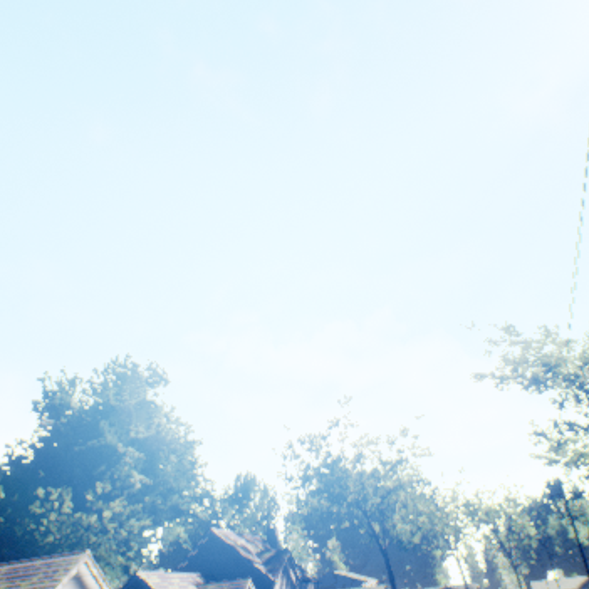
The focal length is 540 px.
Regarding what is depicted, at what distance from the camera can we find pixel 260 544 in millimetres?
50075

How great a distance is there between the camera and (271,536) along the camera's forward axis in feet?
175

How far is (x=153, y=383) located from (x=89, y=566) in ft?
170

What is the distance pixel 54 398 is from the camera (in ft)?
244

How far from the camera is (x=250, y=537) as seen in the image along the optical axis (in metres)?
50.3

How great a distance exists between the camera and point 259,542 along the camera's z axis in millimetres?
50325

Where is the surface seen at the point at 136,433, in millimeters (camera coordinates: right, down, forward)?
(-20791, 18458, 70314)

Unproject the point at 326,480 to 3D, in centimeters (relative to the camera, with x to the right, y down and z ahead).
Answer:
(327, 1963, 5606)

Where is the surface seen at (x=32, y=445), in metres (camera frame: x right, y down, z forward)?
(-38.94, 22.61, 79.42)

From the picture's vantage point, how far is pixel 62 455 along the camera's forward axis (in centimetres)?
7145

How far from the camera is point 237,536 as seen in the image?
47708 mm

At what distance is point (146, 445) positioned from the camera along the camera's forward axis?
73.6 meters

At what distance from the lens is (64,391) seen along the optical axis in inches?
3071
